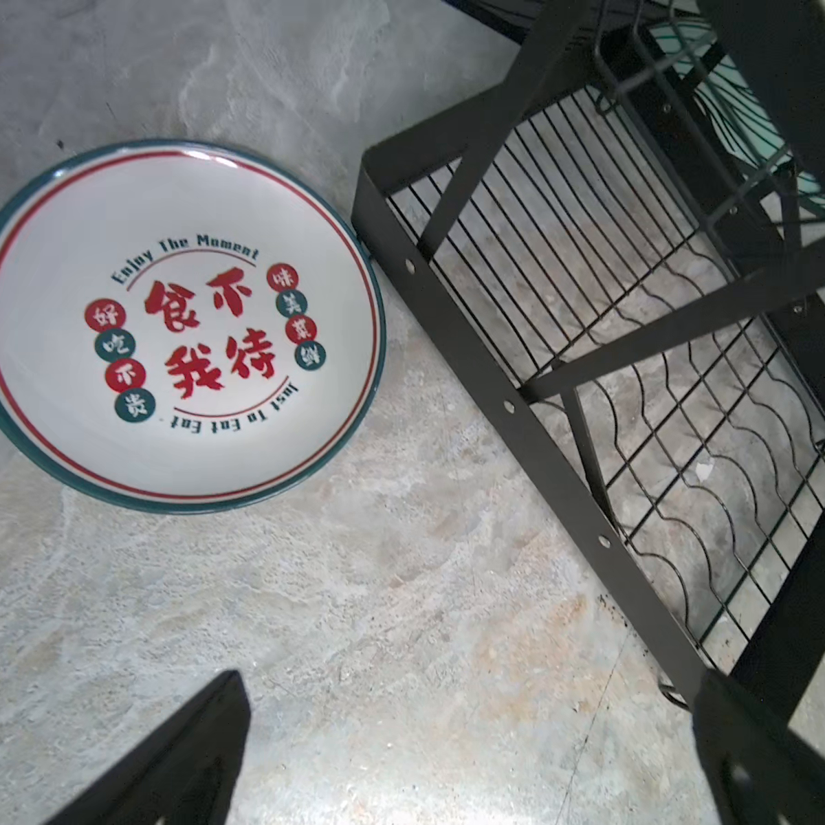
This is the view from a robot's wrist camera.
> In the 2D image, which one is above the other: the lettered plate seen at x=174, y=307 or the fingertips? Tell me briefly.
The lettered plate seen at x=174, y=307 appears above the fingertips in the 2D image.
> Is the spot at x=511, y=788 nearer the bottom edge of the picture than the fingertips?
Yes.
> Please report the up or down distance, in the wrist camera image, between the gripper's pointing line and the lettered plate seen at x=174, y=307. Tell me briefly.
The lettered plate seen at x=174, y=307 is 2.4 centimetres up.
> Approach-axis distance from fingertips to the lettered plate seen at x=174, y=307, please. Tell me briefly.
Around 20.7 centimetres to go.
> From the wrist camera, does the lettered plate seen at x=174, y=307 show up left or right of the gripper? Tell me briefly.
Left!
